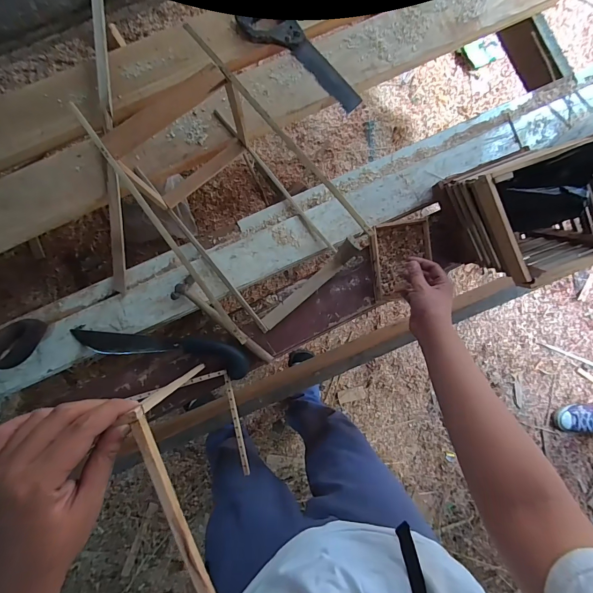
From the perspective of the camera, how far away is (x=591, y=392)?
1369 mm

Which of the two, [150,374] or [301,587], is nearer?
[301,587]

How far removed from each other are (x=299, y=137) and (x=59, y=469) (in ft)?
3.711

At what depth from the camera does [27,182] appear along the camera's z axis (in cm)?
69.5

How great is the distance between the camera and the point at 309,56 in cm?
70.1

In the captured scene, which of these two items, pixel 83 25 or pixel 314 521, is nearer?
pixel 314 521

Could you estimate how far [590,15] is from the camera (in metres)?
1.319

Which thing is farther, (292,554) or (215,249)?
(215,249)

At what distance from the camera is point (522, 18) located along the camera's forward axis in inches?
29.40

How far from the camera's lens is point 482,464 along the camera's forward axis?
377mm

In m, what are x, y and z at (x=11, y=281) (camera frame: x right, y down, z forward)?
(-0.958, -0.050, 1.121)

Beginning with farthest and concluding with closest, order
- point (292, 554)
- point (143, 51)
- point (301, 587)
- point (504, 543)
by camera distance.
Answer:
point (143, 51) → point (292, 554) → point (301, 587) → point (504, 543)

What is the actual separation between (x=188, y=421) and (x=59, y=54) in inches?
54.30

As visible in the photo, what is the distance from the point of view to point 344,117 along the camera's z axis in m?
1.138

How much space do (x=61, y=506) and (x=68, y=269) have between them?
1092mm

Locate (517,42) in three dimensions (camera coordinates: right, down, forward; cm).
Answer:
(54.7, -62.7, 81.8)

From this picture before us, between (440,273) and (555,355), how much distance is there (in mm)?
1173

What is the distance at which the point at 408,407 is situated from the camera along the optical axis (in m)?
1.340

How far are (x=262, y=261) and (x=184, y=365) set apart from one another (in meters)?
0.273

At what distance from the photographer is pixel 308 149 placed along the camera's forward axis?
1.120 metres

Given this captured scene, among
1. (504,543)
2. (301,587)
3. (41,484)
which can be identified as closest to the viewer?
(41,484)

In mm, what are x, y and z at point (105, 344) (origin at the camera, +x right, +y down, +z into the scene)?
(-400, 99, 698)

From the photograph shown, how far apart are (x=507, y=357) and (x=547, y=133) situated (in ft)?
3.035
